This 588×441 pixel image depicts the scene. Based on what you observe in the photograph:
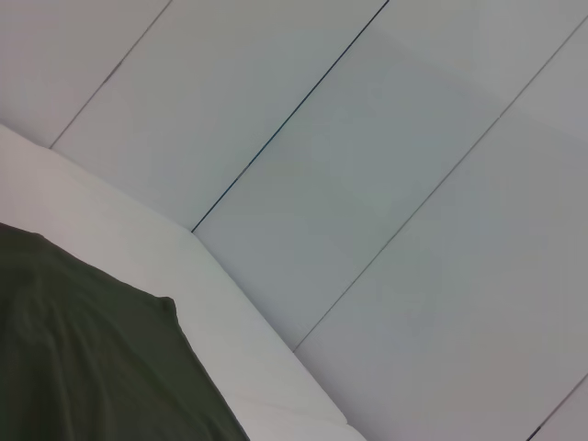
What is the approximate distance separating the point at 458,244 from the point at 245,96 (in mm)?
528

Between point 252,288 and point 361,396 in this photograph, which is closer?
point 361,396

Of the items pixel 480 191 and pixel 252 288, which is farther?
pixel 252 288

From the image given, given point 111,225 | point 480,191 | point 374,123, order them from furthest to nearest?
point 374,123 → point 480,191 → point 111,225

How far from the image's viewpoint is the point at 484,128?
1.062 metres

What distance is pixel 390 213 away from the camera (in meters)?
1.092

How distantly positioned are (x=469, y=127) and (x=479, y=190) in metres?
0.134

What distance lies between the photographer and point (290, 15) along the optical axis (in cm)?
113.4

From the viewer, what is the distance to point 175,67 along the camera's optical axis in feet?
3.440

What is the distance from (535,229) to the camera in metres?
0.959

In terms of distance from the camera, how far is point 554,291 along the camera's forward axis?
0.912 meters

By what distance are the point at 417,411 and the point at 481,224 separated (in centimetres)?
34.3

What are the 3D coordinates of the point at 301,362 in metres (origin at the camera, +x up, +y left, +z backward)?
(-0.264, -0.027, -1.071)

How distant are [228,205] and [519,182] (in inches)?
24.31

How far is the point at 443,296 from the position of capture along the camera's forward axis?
0.991 meters

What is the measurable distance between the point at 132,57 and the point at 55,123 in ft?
0.577

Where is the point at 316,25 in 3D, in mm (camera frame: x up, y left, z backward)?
(420, -60, -1185)

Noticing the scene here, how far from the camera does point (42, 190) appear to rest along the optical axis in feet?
2.573

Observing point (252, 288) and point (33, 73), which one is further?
point (252, 288)

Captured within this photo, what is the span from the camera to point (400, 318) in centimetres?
101.4

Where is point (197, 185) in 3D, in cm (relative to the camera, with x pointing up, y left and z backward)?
(8.7, 20.0, -123.5)

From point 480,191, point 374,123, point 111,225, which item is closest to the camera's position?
point 111,225

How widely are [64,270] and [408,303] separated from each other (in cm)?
62.9
